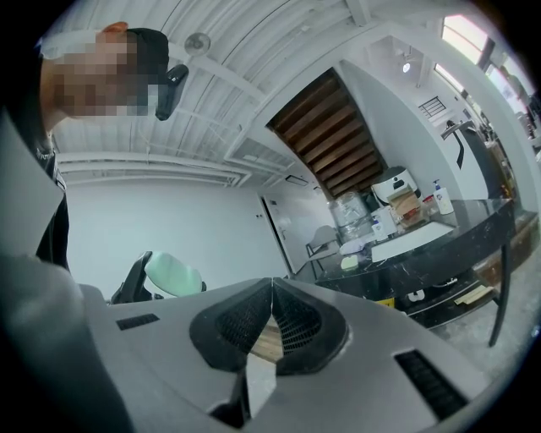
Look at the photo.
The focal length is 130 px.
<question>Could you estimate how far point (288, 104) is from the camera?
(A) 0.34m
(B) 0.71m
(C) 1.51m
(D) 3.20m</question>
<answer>C</answer>
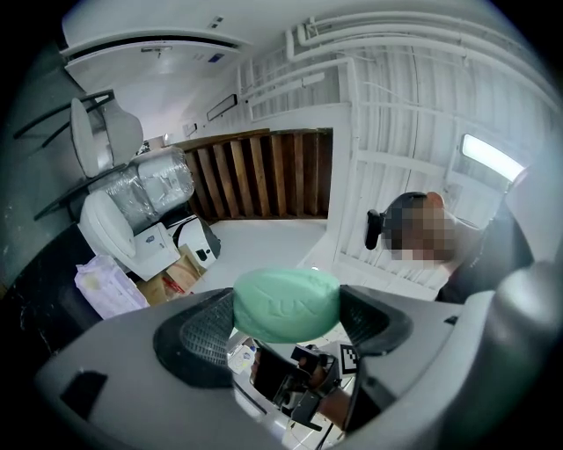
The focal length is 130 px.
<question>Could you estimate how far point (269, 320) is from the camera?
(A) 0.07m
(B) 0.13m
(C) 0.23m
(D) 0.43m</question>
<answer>A</answer>
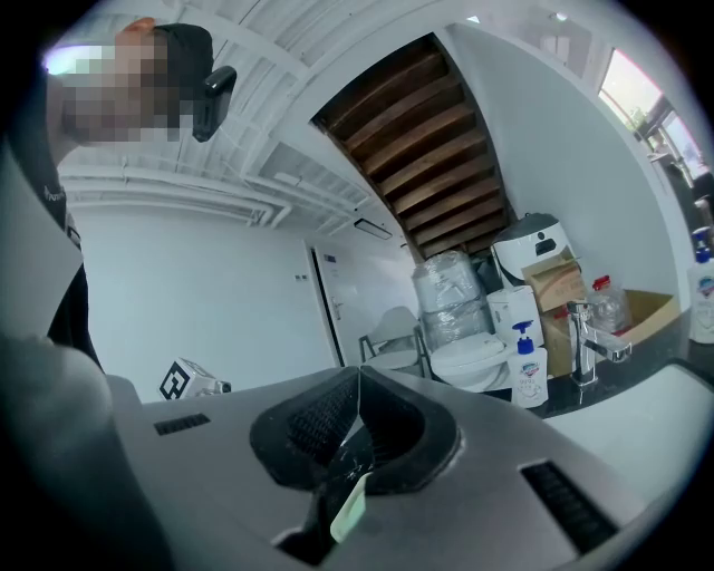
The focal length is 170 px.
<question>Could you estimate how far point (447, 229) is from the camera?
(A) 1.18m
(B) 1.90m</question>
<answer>B</answer>
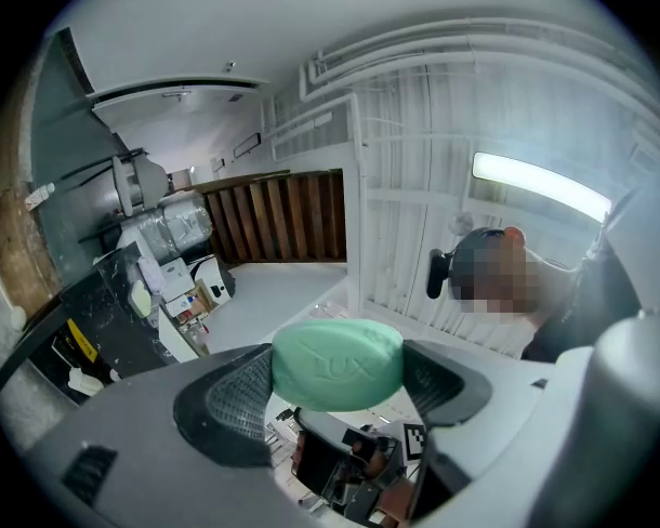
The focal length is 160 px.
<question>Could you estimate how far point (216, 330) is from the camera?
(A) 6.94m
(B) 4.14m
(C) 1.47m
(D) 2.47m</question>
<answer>C</answer>
